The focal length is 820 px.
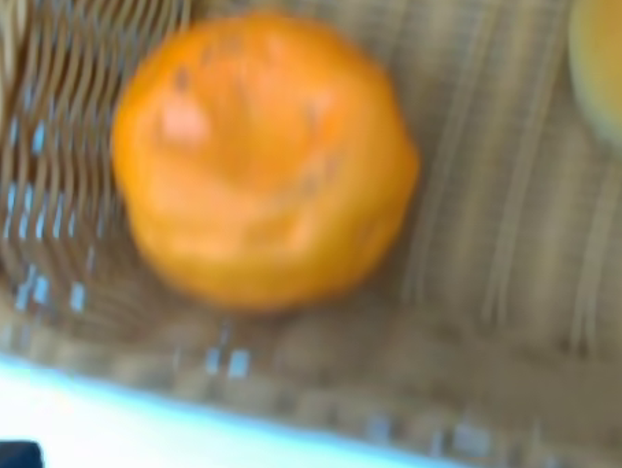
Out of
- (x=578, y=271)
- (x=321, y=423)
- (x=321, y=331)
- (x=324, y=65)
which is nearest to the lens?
(x=321, y=423)

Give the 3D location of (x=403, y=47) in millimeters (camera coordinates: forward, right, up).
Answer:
(249, 28, 56)

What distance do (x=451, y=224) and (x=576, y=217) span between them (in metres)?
0.036

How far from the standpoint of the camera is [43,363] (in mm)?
177

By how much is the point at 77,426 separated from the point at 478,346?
0.119 meters

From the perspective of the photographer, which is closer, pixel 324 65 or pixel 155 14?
pixel 324 65

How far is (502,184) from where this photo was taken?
0.243 metres

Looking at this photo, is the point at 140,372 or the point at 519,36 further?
the point at 519,36

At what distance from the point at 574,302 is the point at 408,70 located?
0.084 metres

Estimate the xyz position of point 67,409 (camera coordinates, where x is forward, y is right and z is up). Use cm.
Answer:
(24.5, -7.2, -5.2)

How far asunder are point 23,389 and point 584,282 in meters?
0.167

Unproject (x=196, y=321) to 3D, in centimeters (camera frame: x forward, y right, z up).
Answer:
(20.5, -2.8, -2.2)

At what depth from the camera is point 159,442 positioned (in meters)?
0.242

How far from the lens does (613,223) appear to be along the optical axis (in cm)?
23.9

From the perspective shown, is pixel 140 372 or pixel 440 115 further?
pixel 440 115

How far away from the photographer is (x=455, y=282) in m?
0.242

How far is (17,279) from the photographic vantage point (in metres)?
0.192

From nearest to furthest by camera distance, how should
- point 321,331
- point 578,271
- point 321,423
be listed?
1. point 321,423
2. point 321,331
3. point 578,271

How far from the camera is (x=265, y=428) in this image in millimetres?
241

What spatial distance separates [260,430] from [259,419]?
0.224ft

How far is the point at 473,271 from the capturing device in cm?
24.2

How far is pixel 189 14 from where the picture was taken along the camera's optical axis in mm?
252

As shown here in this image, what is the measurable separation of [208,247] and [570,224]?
11.1cm
